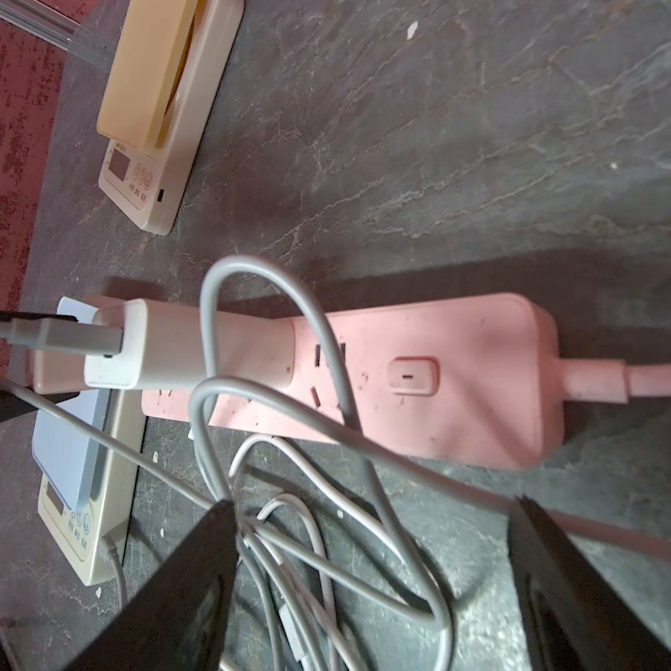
To slide the charger block at pixel (76,526) toward the pink power strip at pixel (450,366), which way should I push it, right or left, from the camera's view? Return JSON. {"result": "right"}
Suppose something hits the pink power strip at pixel (450,366) on the side next to the charger block at pixel (76,526). Does the pink power strip at pixel (450,366) move left or right in the image? Return JSON. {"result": "right"}
If a point cloud filter discards everything nearer than a cutoff distance, which of the pink power strip at pixel (450,366) or the charger block at pixel (76,526) could survive while the other is cut? Return JSON. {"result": "the charger block"}
Would the pink power strip at pixel (450,366) need a longer hook than the charger block at pixel (76,526) to pull it in to the camera? Return JSON. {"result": "no"}
